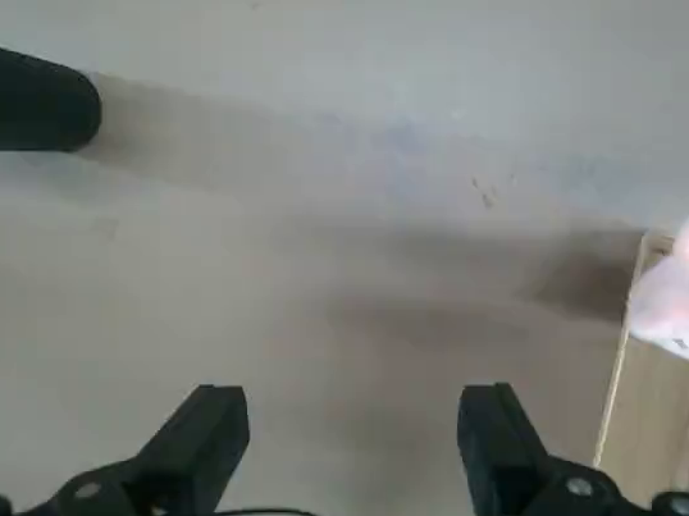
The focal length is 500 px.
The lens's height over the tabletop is 55 cm.
